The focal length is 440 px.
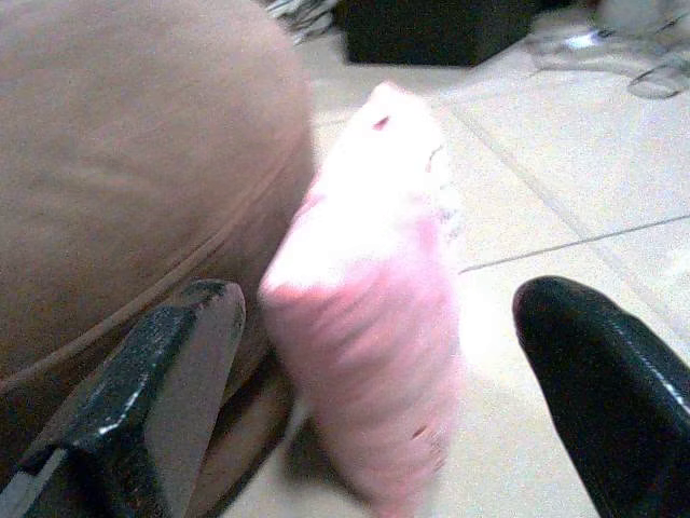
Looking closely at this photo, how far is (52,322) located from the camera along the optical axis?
20.9cm

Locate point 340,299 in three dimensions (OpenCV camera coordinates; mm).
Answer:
(-5, 21, 237)

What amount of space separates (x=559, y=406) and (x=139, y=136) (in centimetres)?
25.9

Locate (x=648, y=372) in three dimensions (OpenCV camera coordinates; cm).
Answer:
(4.3, 1.6, 6.4)

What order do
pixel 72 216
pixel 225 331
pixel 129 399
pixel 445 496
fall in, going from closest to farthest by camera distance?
pixel 129 399 < pixel 225 331 < pixel 72 216 < pixel 445 496

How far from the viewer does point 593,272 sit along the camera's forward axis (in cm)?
70.6

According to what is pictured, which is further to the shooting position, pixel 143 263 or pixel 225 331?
pixel 143 263

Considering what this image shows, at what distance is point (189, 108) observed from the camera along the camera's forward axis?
0.945ft

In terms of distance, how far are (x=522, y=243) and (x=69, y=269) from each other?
2.289 ft

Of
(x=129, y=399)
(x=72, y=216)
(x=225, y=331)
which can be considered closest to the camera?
(x=129, y=399)

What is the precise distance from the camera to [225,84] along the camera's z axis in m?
0.321

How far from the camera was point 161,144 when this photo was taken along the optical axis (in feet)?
0.867

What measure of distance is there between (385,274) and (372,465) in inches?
8.53

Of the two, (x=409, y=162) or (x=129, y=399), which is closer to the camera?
(x=129, y=399)

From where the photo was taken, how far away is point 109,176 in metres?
0.239

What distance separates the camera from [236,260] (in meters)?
0.296

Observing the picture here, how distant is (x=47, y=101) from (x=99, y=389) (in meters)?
0.257

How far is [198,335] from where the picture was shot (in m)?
0.077

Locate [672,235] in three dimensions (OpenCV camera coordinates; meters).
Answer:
(0.553, -0.040, 0.758)

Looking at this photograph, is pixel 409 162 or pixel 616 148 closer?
pixel 409 162

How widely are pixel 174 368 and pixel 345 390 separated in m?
0.244

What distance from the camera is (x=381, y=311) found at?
0.264 metres
